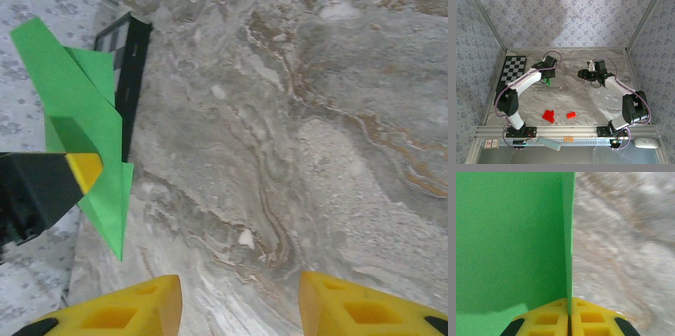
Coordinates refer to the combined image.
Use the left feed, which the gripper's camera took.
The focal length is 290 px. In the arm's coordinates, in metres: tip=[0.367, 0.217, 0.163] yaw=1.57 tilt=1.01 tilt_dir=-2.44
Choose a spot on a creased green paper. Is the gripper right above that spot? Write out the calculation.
Creased green paper: pixel (81, 111)
Spot straight below the gripper: (395, 268)
Gap right in the picture ≈ -0.185 m
Gap up in the picture ≈ 0.134 m
Picture right, in the arm's axes = (cos(yaw), sin(yaw)) = (cos(1.57), sin(1.57)) = (0.001, 1.000)
Picture up, in the arm's axes = (-sin(yaw), cos(yaw)) = (-1.000, 0.001)
Move = gap right * picture right + gap up * picture up = -0.185 * (0.001, 1.000) + 0.134 * (-1.000, 0.001) = (-0.134, -0.185) m
Goal = tip + move = (0.367, 0.217) + (-0.134, -0.185) = (0.233, 0.032) m
Length of the move = sqrt((-0.134)^2 + (-0.185)^2) = 0.228 m
Lined up (within 0.02 m)? 0.228 >= 0.02, so no
